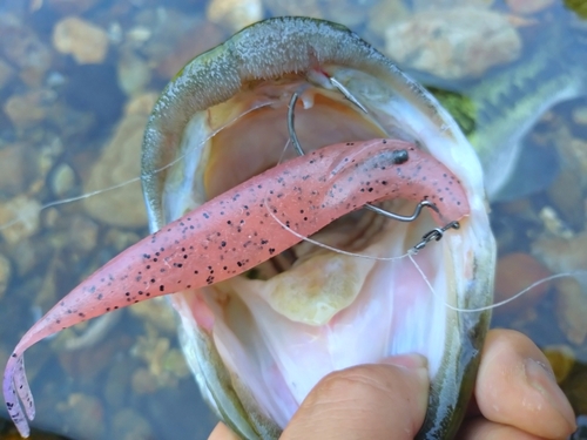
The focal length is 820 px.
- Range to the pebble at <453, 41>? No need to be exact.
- ~33 cm
